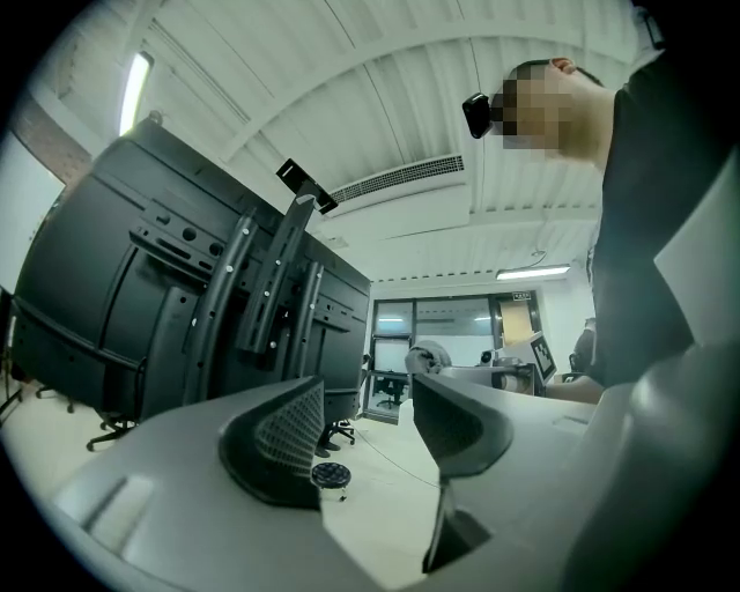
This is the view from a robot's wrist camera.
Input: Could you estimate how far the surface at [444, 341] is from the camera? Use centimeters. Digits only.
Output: 336.5
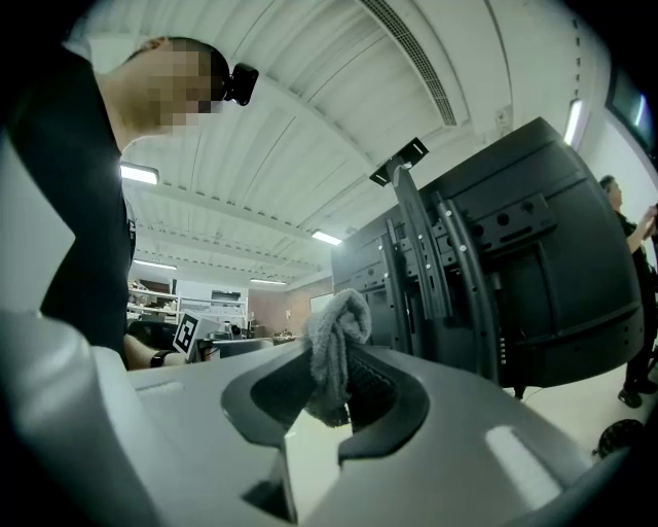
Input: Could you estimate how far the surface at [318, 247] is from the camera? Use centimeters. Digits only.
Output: 374.5
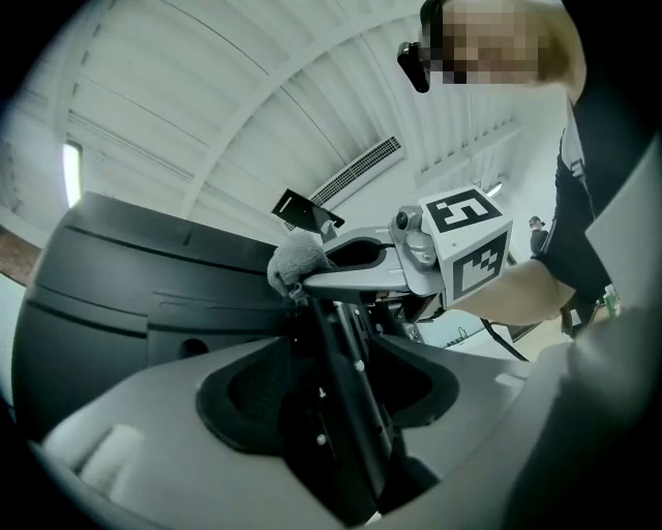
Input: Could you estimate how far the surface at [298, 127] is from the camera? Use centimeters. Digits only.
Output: 106.0
